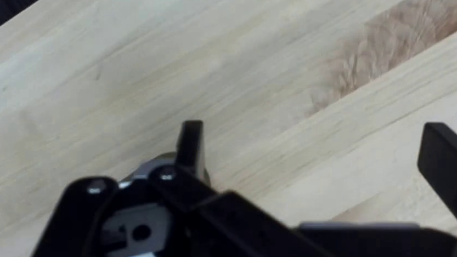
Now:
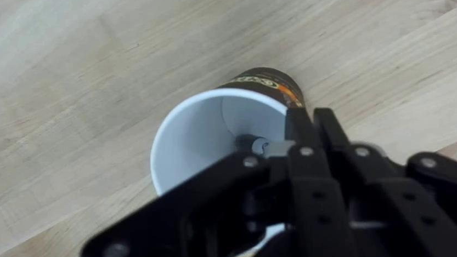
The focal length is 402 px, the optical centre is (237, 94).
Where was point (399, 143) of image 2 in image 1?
[290, 217]
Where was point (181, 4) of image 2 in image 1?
[99, 102]
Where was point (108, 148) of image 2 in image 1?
[23, 235]
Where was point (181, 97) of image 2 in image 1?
hidden
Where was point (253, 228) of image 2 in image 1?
on the gripper
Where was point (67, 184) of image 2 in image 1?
out of view
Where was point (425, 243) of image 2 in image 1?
on the gripper
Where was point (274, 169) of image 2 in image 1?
on the gripper
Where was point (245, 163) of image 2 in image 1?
on the gripper
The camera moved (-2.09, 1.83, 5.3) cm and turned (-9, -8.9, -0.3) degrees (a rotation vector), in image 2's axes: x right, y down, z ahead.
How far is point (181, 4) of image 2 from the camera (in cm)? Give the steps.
Same point in image 1: (99, 102)
Lens distortion: small
With the camera's turn undone = (99, 102) rotated by (9, 8.9, 0.3) degrees = (165, 39)
Disparity in y = 39 - 4 = 35 px
Pixels from centre = 39 - 94 = -55 px
Depth = (focal length × move down - pixels from centre × move ahead) / disparity = (402 × 1.83 - (-55) × 5.3) / 35 = (735.66 - (-291.5)) / 35 = 1027.16 / 35 = 29.3 cm
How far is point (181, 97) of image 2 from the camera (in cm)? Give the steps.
Same point in image 1: hidden, so can't triangulate
Estimated depth ≈ 31.3 cm
